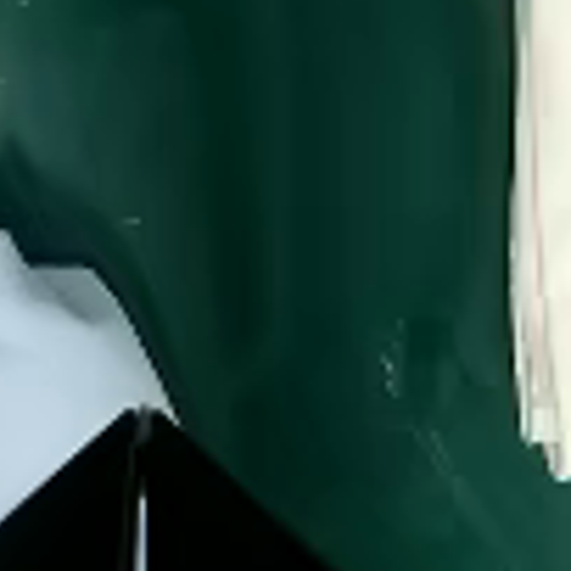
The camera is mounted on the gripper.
Estimate how far from the lens the surface at (282,321) is.
0.360m

So how far away from us is the surface at (333,159) in this picture?
0.345m

Can you measure the surface at (333,159) to the surface at (450,131)?
0.031m

Taking depth into account, what's the distance between the surface at (551,377) and the surface at (461,97)?
0.084m

How far does the camera sit from the surface at (58,131)?
0.329m

